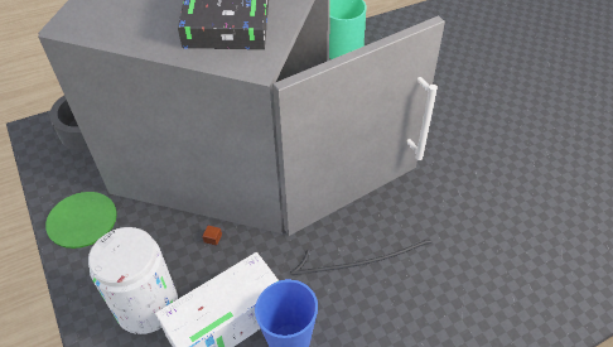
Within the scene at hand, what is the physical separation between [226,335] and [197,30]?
387mm

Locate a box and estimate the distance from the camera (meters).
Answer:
(216,313), 0.815 meters

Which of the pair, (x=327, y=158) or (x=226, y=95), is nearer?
(x=226, y=95)

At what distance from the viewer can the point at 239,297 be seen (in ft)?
2.716

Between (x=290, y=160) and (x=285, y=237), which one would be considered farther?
(x=285, y=237)

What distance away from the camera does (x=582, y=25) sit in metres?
1.271

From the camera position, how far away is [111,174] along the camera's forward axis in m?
0.976

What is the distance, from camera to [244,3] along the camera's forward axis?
756mm

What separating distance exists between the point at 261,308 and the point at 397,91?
1.117 feet

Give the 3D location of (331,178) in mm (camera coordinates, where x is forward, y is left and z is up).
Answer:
(913, -37, -7)

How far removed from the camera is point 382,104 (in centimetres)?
84.7

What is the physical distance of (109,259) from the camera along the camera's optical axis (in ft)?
2.567

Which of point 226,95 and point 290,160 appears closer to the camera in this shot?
point 226,95

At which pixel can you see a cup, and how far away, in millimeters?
(286,318), 867 millimeters

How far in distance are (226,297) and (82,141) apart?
0.406 metres

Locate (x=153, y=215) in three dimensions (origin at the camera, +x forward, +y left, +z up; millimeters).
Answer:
(999, 234, -63)

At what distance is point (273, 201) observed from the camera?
35.66 inches

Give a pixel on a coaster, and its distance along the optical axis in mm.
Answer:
(81, 220), 992 mm

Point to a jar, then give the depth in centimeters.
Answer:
(131, 278), 76.8 centimeters

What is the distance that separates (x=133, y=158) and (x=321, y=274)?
0.319m

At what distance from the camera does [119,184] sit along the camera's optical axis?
994mm
